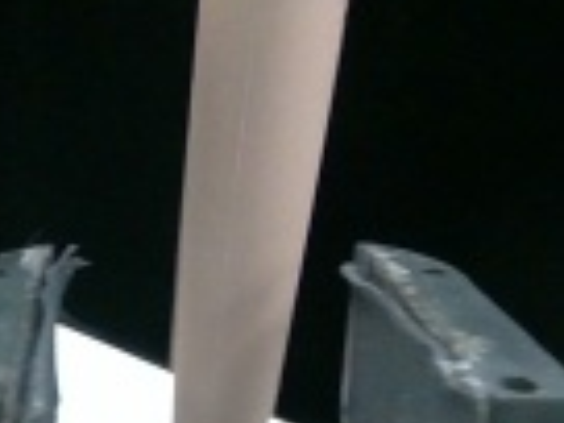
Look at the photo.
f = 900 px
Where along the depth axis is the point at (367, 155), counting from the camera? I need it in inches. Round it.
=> 47
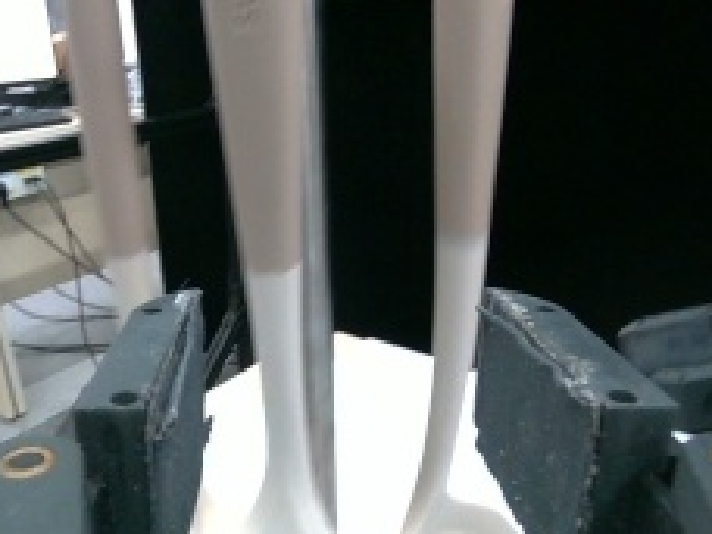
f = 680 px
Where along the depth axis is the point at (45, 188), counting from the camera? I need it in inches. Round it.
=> 58
